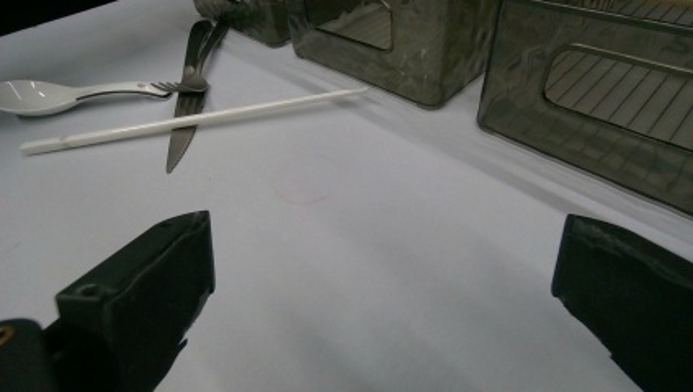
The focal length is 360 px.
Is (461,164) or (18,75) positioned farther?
(18,75)

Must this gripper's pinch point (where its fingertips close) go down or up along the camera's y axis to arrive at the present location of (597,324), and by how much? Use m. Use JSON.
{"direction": "down", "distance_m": 0.019}

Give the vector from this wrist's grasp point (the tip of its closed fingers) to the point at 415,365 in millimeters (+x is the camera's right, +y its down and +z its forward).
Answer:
(18, 55, 21)

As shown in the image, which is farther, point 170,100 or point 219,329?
point 170,100

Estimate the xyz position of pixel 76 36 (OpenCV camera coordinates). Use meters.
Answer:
(-0.302, -0.180, 0.395)

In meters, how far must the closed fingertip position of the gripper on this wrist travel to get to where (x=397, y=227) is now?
0.065

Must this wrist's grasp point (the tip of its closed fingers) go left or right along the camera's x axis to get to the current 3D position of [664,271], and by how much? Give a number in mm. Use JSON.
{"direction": "right", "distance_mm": 46}

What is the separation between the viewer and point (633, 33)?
0.136 m

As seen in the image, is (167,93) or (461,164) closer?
(461,164)

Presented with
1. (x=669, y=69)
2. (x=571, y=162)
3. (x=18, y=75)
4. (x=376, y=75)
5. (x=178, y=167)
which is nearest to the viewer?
(x=669, y=69)

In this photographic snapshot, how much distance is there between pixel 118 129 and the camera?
0.820 feet

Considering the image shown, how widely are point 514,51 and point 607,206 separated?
87 mm

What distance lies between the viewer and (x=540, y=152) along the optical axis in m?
0.196

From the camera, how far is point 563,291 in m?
0.080

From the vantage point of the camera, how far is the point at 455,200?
0.182 metres

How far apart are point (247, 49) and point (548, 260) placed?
11.58 inches

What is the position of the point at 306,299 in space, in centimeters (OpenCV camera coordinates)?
(-1.7, 4.5, 15.6)

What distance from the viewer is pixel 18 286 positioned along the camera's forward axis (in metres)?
0.179

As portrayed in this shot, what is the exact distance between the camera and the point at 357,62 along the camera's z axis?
254mm

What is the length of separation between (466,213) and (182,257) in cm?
13.9

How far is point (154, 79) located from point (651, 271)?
34.9 centimetres

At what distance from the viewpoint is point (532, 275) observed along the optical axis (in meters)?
0.150

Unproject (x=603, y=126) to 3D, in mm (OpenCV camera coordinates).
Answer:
(121, -33, 165)

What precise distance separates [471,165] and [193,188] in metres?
0.161

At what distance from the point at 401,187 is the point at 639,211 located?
11.2cm

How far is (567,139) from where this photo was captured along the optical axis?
180 millimetres

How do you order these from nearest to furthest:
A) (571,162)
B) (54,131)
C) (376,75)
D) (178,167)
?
1. (571,162)
2. (178,167)
3. (376,75)
4. (54,131)
